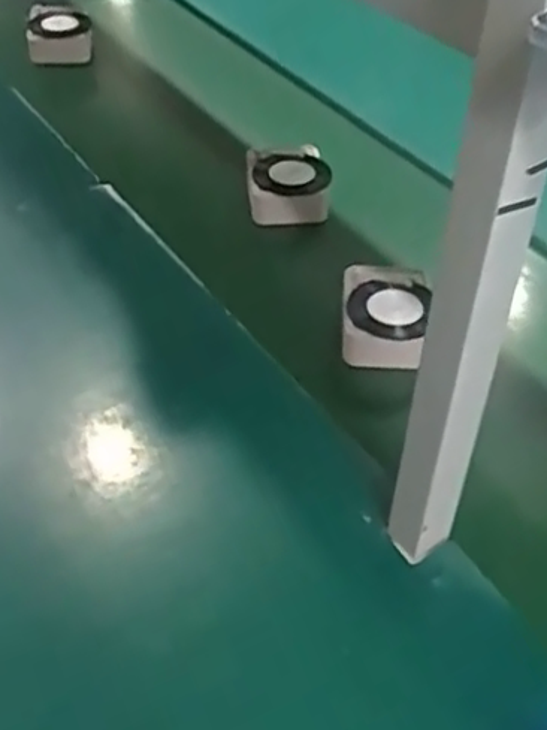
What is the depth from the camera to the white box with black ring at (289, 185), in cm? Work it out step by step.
Edges: (246, 181), (332, 181)
Real size parallel to the image plane: about 11.2 cm
Size in the image = 332 - 246 = 86 px
Focal length: about 870 px
Depth = focal length * real size / size in the image = 870 * 11.2 / 86 = 113.3 cm
